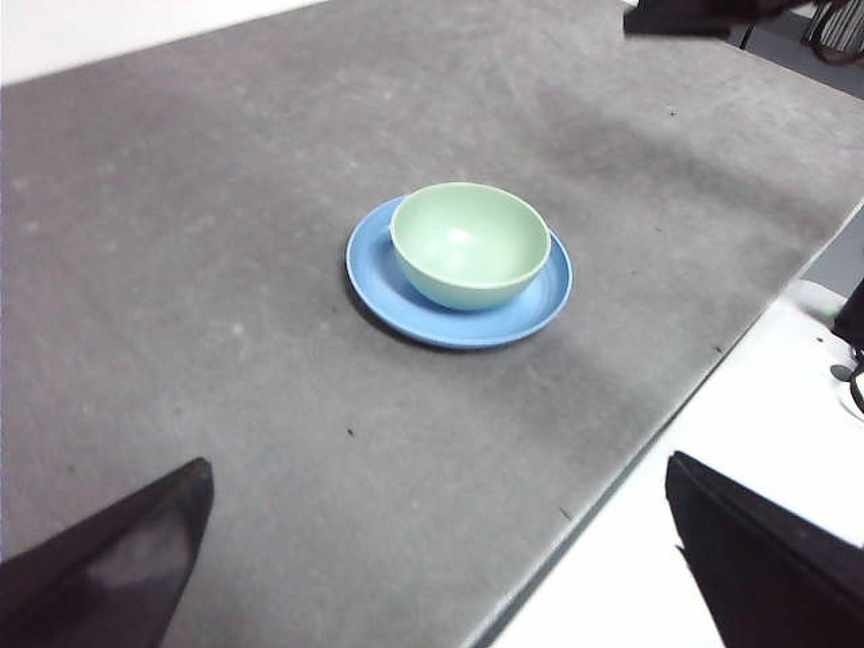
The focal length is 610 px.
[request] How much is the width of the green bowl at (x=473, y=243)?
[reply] 13.1 cm
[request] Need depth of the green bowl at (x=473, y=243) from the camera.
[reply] 56.5 cm
